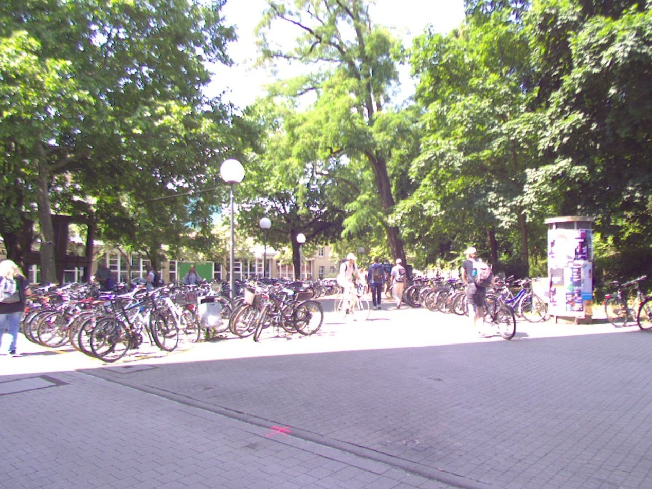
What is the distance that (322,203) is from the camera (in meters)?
45.4

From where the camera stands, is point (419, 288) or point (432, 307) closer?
point (432, 307)

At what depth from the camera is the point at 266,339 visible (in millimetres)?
9983

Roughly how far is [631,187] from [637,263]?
15.9 feet

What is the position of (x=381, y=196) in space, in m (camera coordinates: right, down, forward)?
(3.83, -3.17, 34.98)

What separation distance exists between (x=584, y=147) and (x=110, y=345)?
1268cm

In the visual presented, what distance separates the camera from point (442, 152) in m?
14.7

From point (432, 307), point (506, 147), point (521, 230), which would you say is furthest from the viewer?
point (521, 230)

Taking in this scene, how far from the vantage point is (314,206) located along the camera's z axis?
43.3 meters

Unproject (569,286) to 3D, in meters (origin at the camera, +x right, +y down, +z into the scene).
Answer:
(5.72, 0.95, 11.63)

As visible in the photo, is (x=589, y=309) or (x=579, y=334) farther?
(x=589, y=309)

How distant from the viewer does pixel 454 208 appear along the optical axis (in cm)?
1535

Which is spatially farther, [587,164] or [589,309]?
[587,164]

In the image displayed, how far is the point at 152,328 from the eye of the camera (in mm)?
11089

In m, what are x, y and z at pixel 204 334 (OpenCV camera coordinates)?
(-2.53, 1.84, 10.96)

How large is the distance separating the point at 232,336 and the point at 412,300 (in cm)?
1091

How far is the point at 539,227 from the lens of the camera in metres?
18.5

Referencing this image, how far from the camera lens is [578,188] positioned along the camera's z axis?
47.9 feet

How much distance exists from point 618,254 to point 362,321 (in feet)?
35.4

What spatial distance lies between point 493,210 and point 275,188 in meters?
24.4

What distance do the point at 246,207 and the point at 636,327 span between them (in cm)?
4131

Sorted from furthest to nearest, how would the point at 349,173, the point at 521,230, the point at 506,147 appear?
the point at 349,173, the point at 521,230, the point at 506,147

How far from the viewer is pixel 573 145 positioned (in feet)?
46.0
